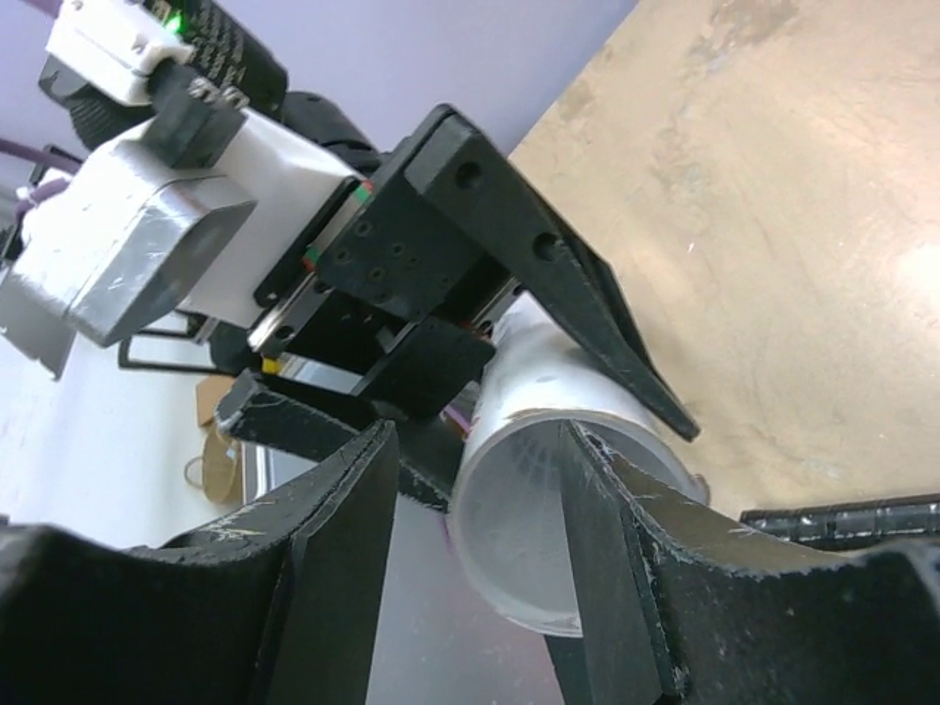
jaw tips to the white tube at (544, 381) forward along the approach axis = 2 centimetres
